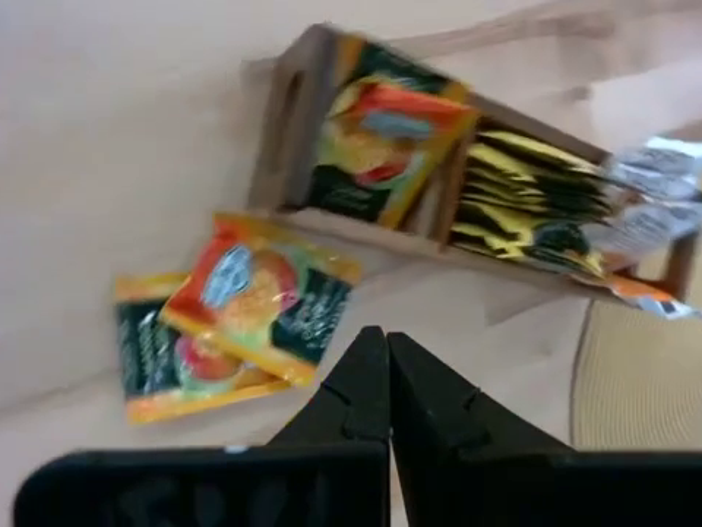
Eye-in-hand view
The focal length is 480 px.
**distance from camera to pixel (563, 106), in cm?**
30.2 cm.

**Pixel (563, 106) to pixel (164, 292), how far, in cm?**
26.3 cm.

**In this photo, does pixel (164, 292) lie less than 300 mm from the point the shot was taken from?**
Yep.

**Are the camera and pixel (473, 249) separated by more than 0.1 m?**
Yep.

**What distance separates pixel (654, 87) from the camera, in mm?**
335 mm.

